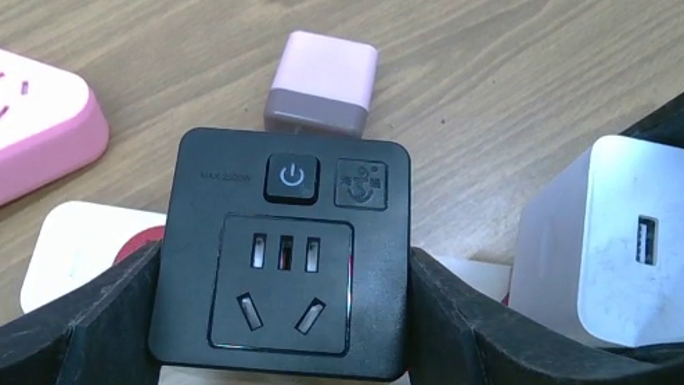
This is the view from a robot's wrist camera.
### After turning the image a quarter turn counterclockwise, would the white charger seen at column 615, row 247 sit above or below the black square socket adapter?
Above.

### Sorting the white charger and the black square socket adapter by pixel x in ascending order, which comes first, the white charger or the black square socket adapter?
The black square socket adapter.

